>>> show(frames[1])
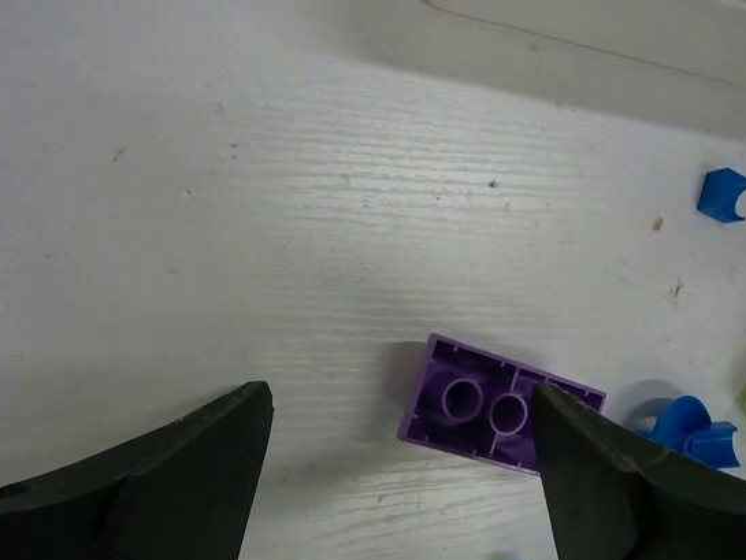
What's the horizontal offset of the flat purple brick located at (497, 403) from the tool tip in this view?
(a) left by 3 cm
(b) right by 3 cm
b

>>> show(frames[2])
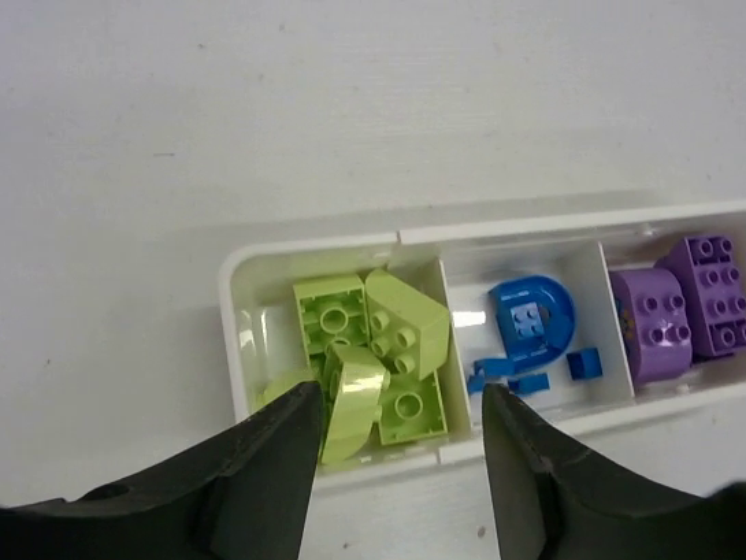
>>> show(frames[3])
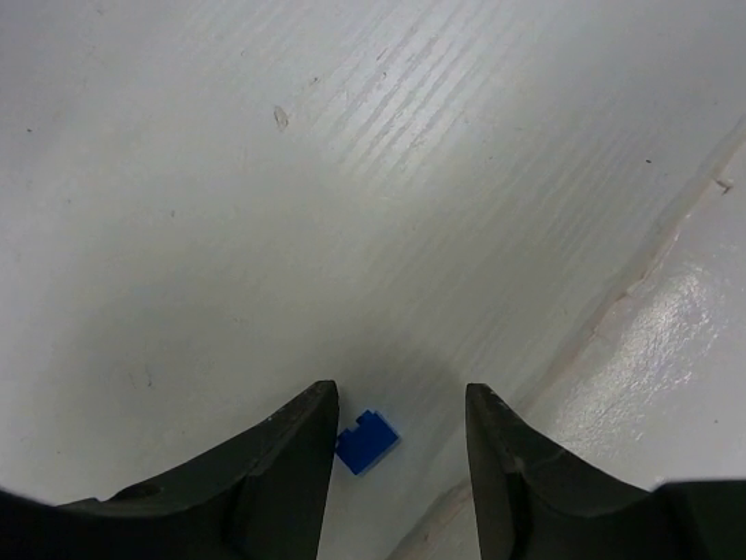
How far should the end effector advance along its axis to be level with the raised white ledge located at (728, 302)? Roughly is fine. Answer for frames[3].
3 cm

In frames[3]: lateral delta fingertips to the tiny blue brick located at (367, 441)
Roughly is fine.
left by 1 cm

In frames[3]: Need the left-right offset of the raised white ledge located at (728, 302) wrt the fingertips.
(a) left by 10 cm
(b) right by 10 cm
b

